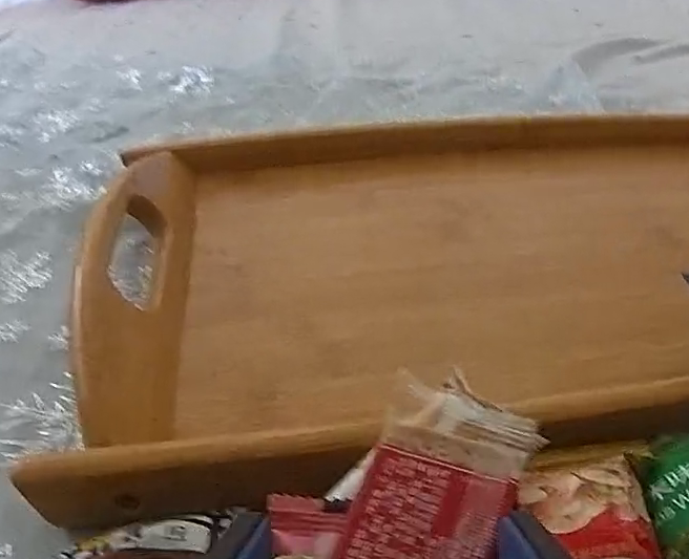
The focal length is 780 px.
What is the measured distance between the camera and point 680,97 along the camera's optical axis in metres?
0.546

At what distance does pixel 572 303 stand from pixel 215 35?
1.960 feet

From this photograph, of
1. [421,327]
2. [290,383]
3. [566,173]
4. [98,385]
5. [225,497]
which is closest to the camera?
[225,497]

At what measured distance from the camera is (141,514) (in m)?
0.208

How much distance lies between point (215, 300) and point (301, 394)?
71mm

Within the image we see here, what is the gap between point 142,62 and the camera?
0.694 metres

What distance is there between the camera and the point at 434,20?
0.787 meters

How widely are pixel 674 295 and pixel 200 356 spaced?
0.184 meters

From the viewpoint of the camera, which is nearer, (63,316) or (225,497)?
(225,497)

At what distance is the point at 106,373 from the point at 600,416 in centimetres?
14.9

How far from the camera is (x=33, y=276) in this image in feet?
1.101

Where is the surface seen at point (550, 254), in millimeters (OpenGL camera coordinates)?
(87, 11, -324)

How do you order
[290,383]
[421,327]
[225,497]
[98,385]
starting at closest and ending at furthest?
[225,497], [98,385], [290,383], [421,327]

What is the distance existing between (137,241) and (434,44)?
0.418 meters

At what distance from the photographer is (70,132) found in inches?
19.84

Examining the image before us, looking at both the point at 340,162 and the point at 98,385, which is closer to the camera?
the point at 98,385

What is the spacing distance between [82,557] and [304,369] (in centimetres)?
10.3

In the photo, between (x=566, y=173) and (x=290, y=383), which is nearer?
(x=290, y=383)

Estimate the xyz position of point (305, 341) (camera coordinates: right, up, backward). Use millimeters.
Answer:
(-14, -22, -279)

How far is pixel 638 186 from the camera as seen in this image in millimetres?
382

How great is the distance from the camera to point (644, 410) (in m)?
0.213

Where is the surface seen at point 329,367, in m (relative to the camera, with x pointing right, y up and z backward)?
(-0.005, -0.030, -0.264)

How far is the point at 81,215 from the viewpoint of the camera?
1.248 feet
